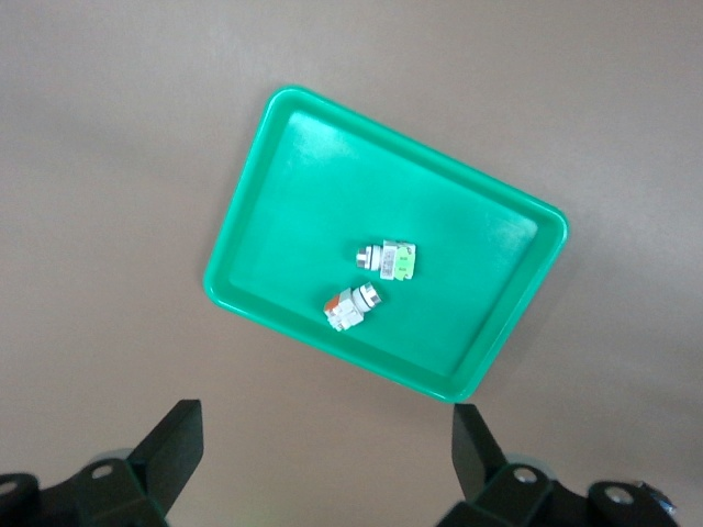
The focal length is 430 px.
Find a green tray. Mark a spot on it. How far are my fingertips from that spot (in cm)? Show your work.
Where the fingertips would meet: pixel (328, 429), depth ≈ 16.4 cm
Green tray: pixel (333, 183), depth ≈ 46.1 cm
Ahead = object depth - fingertip depth = 46.1 - 16.4 = 29.7 cm
Right of the fingertips ≈ -1.3 cm
Down from the fingertips ≈ -15.3 cm
Total distance = sqrt(ahead^2 + right^2 + down^2) = sqrt(29.7^2 + (-1.3)^2 + (-15.3)^2) = 33.4 cm
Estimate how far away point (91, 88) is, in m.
0.440
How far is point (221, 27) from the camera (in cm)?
41.9
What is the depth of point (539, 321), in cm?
49.8
